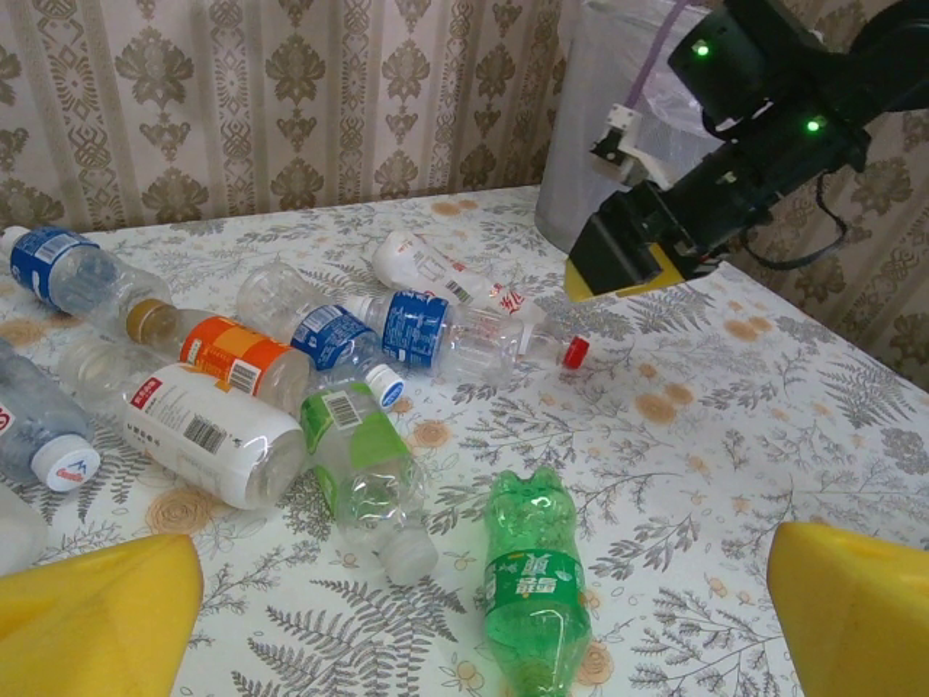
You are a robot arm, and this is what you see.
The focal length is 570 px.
1. How far in the gripper's pointing direction does the green bottle at x=533, y=580 lie beyond the fingertips in inches? Reply in plain English.
Along the gripper's pointing direction, the green bottle at x=533, y=580 lies ahead of the fingertips by 6.2 in.
2. Alignment to the green bottle at x=533, y=580, two components please: lateral and vertical. Measure in inches. Reply in plain English.
In the plane at right angles to the fingers, the tool must move to align with the green bottle at x=533, y=580 by 1.3 in right and 7.1 in down.
